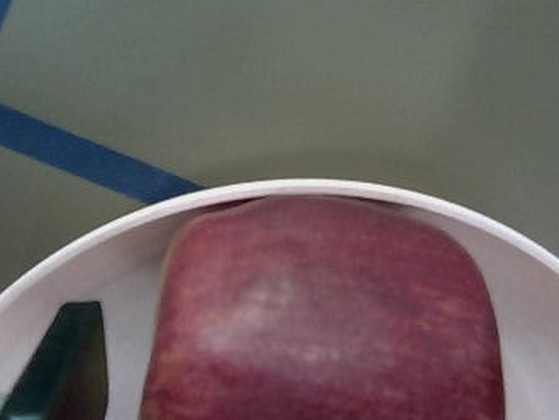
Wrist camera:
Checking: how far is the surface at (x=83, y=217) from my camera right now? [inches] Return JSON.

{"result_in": 7.8}

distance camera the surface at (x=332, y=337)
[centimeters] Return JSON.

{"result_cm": 13.4}

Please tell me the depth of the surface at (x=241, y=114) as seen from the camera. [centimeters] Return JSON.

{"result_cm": 19.3}

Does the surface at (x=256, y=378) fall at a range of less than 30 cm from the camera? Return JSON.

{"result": true}

